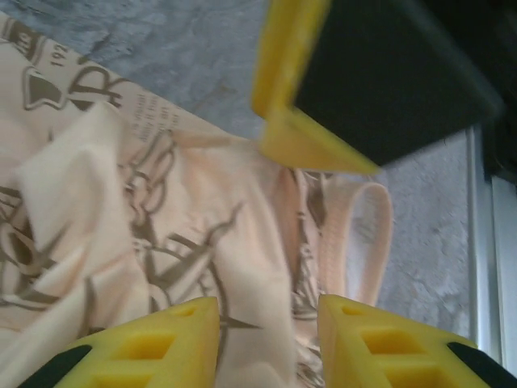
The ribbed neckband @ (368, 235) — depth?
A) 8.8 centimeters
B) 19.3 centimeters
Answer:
B)
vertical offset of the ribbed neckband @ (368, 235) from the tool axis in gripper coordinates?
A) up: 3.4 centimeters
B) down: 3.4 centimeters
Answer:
B)
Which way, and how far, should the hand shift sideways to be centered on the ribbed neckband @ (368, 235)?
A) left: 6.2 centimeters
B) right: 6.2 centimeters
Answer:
B)
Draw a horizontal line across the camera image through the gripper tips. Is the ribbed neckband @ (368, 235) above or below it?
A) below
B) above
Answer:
B)
